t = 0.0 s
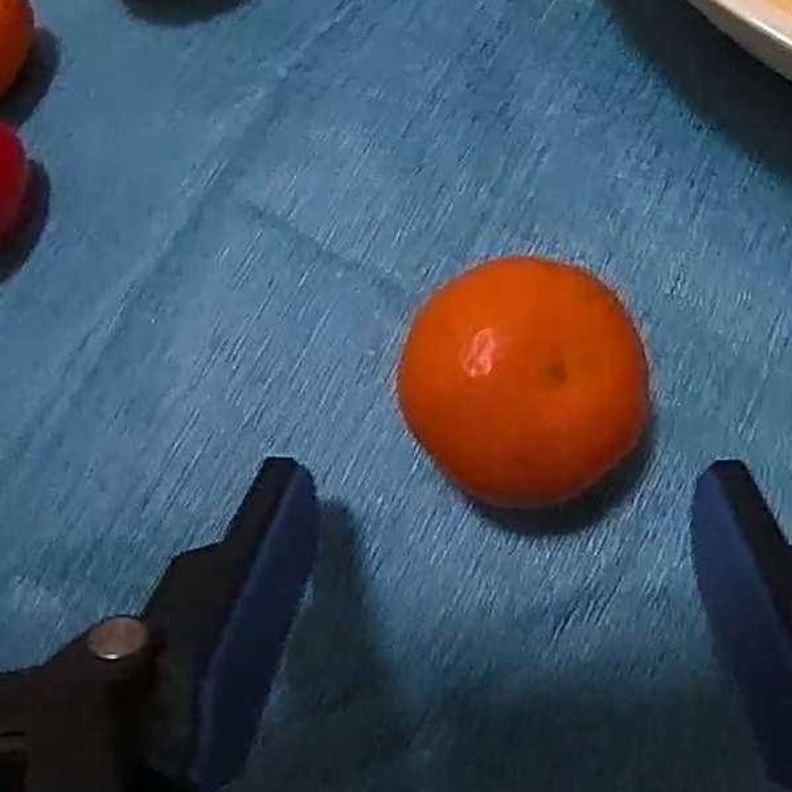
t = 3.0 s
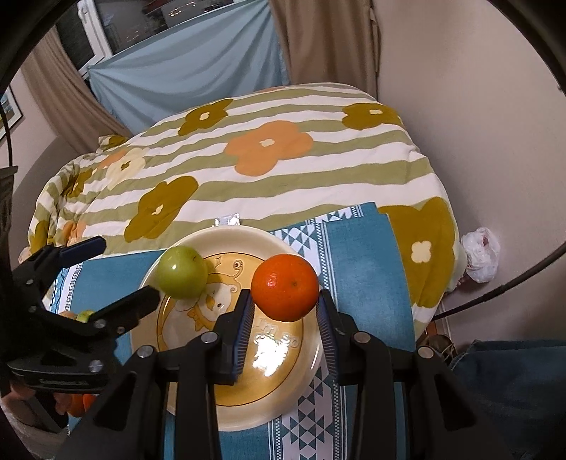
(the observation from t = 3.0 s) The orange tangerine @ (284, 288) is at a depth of 10.0 cm.
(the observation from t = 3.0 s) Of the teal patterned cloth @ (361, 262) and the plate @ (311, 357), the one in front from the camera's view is the plate.
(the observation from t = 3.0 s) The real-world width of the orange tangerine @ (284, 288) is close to 3.4 cm.
